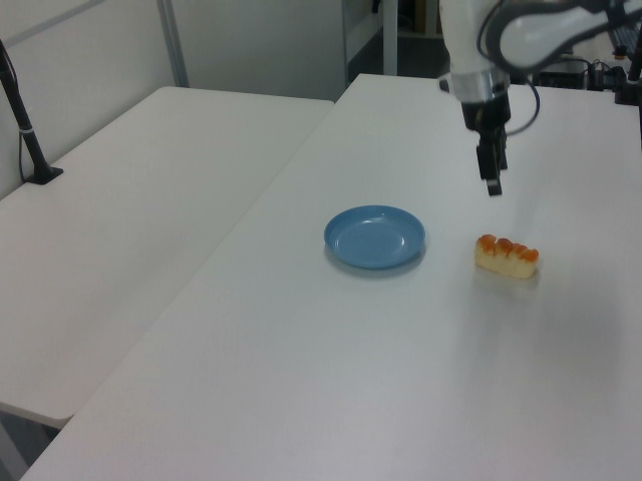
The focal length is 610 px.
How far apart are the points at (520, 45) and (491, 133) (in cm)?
20.4
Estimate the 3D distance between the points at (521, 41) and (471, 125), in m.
0.21
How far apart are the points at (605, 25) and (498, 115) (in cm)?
22.6
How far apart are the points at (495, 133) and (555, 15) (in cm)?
25.0
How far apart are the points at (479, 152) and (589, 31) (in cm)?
25.2
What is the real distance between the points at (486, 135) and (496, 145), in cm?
2.8
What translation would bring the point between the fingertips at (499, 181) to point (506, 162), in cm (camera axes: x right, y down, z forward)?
1.9, -3.7, 2.2
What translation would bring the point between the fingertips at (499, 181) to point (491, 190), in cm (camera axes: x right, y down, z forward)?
-2.7, 2.0, -4.7
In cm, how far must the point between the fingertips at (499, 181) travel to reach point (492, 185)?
6.1
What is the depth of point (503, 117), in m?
0.99
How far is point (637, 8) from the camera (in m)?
0.77
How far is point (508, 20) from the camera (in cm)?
81.7
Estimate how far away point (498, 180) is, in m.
1.03
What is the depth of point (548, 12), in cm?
79.8
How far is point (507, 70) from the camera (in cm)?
85.8
